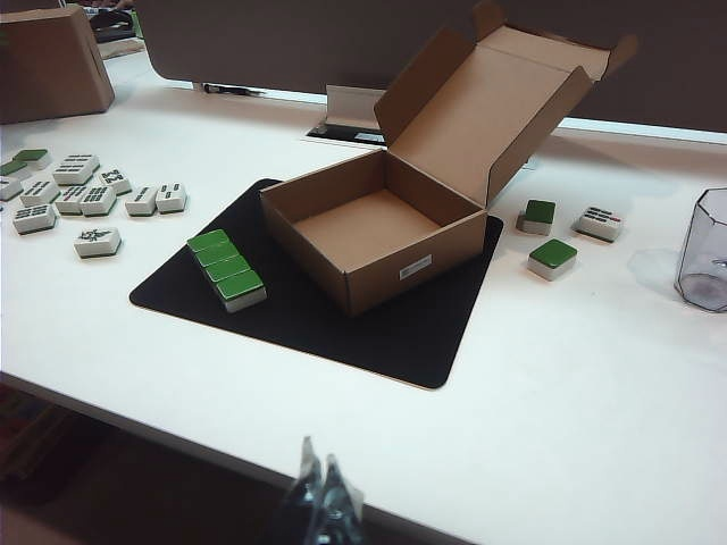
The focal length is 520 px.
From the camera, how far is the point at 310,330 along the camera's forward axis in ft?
1.711

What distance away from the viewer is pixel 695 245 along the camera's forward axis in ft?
1.612

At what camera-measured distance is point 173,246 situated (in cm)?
65.2

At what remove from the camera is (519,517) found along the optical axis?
367mm

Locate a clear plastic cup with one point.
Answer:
(707, 251)

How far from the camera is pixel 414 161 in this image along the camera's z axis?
0.663m

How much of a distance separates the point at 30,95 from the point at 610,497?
1.120 meters

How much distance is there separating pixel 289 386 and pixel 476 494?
18.4 cm

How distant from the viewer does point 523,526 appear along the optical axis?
1.189ft

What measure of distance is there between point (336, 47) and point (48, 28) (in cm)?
50.7

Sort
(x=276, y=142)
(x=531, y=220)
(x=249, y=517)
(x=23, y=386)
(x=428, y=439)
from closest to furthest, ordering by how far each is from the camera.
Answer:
(x=428, y=439) → (x=23, y=386) → (x=531, y=220) → (x=276, y=142) → (x=249, y=517)

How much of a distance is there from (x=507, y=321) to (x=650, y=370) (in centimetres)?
13.0

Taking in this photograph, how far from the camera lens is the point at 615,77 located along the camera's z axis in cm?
77.5

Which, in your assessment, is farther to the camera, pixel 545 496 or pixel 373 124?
pixel 373 124

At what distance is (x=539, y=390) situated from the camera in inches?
17.74

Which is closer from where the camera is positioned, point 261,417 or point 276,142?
point 261,417

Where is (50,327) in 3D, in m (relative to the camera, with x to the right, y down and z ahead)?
(-0.337, 0.060, 0.548)

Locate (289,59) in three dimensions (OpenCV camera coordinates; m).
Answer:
(-0.149, -0.390, 0.956)
